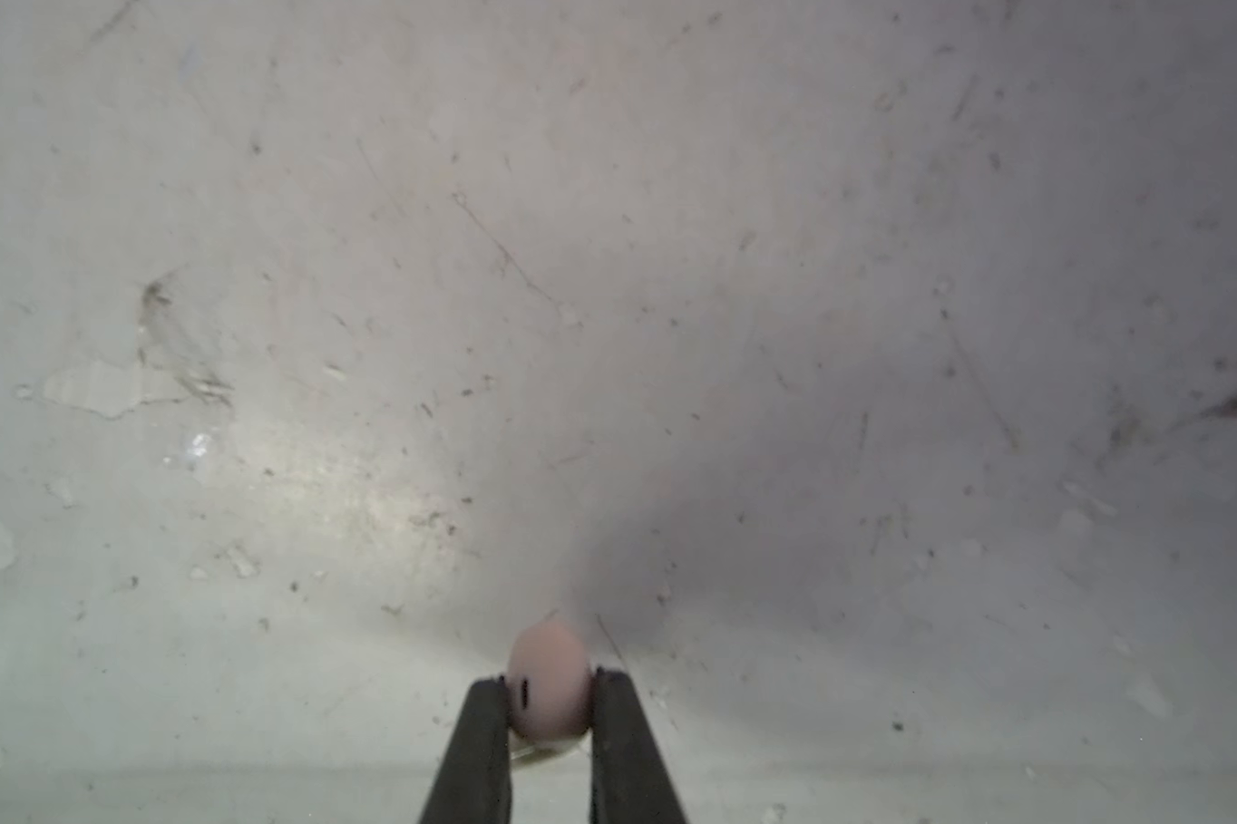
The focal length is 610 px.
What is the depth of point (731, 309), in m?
0.110
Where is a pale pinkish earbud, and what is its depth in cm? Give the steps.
Position in the image: (546, 664)
Edges: (507, 684), (591, 676)
Size in the image = √((591 - 507)² + (684 - 676)²) = 84 px
Physical size ≈ 1.3 cm
Depth = focal length · physical size / size in the image = 610 · 1.3 / 84 = 9.4 cm
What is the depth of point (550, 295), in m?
0.112
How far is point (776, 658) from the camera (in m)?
0.118
